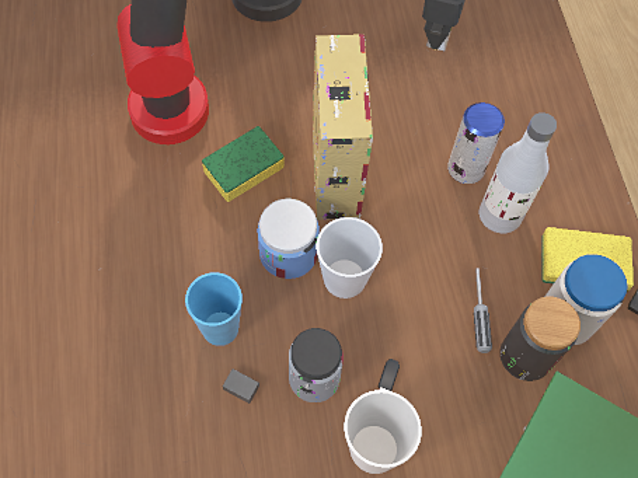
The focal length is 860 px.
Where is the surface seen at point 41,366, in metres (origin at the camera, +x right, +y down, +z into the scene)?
(-0.362, 0.166, 1.100)

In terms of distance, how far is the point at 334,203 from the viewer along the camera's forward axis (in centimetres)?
115.9

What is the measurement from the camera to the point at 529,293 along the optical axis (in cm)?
116.4

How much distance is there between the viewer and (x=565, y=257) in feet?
3.806

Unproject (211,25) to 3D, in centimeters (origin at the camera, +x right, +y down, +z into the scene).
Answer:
(-17.2, -34.0, 134.3)

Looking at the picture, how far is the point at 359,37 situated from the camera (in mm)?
1072

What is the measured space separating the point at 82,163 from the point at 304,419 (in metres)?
0.494

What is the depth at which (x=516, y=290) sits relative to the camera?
1.165 m

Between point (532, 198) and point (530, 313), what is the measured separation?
0.181m

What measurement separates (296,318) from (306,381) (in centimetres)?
14.4

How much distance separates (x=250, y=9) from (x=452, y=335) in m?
0.592

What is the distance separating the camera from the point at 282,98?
1.287 metres

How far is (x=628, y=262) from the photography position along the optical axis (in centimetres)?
115.9

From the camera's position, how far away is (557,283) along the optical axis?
106.2 cm
